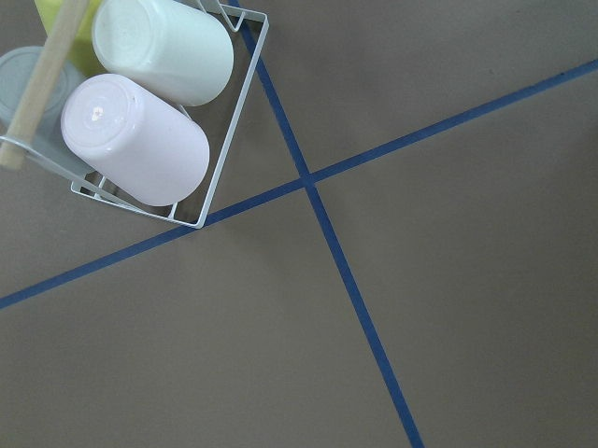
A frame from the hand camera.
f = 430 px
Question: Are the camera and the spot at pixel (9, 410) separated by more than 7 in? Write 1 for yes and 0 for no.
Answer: 1

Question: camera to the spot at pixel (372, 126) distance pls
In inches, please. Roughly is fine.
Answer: Maybe 17 in.

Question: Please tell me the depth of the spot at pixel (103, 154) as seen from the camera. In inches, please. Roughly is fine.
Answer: Depth: 10 in.

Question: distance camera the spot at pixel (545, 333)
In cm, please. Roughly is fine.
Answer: About 37 cm from the camera.

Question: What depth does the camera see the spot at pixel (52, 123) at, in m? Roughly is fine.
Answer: Close to 0.28 m.

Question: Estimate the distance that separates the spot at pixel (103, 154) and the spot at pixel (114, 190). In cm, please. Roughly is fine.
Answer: Straight line: 17 cm.

